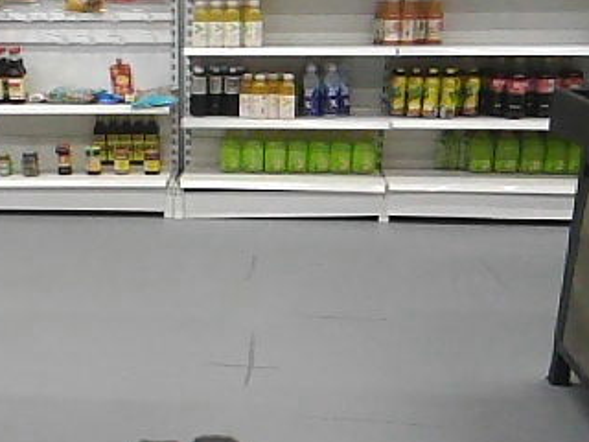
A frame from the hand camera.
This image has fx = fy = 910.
Input: In this picture, how far from the camera is the spot at pixel column 308, row 271?
a: 2.06m b: 3.30m
Output: b
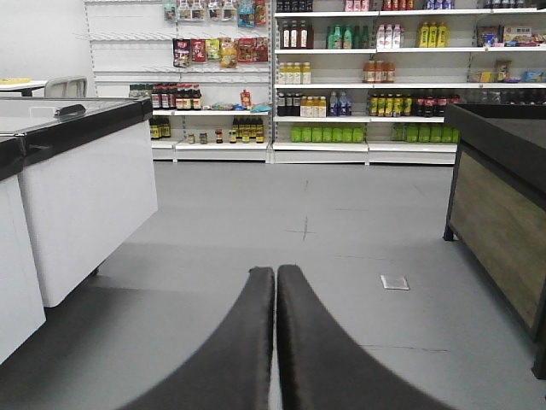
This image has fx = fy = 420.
Input: In this picture, how far from the camera is the spot at pixel column 177, row 214?
a: 1.55m b: 2.77m
Output: b
